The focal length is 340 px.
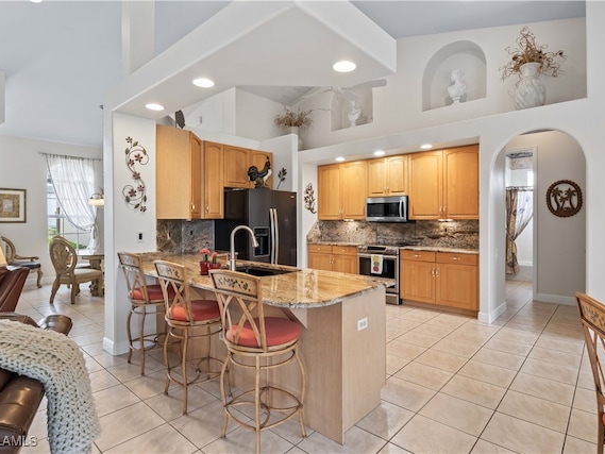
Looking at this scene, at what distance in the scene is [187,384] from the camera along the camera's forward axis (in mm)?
2467

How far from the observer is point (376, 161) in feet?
18.7

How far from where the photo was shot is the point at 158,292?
3.04m

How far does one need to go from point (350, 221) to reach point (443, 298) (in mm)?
2270

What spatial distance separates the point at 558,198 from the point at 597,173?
1.96 metres

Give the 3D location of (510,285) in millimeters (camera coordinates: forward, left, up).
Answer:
(7092, -4346, -1219)

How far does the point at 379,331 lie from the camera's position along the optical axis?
94.9 inches

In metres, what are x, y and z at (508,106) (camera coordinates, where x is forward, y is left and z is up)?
(4.68, -2.84, 1.65)

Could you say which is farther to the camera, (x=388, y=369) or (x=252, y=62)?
(x=388, y=369)

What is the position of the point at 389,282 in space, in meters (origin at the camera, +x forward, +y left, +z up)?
(2.49, -0.64, -0.40)

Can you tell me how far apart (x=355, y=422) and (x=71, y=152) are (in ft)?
27.6

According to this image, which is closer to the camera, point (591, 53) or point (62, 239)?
point (591, 53)

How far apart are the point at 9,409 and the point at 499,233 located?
5169 mm

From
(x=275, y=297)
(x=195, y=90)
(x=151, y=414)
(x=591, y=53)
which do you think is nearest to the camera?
(x=275, y=297)

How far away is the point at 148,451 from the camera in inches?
78.6

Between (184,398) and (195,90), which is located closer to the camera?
(184,398)

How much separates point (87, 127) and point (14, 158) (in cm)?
160

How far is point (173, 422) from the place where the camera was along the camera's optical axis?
228 cm

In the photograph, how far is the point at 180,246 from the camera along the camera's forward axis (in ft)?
15.0

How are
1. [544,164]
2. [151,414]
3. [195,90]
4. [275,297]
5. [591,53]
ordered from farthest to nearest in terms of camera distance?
1. [544,164]
2. [591,53]
3. [195,90]
4. [151,414]
5. [275,297]

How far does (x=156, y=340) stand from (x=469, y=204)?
428 cm

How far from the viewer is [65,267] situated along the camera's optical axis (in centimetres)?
569

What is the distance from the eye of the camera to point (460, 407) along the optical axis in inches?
95.2
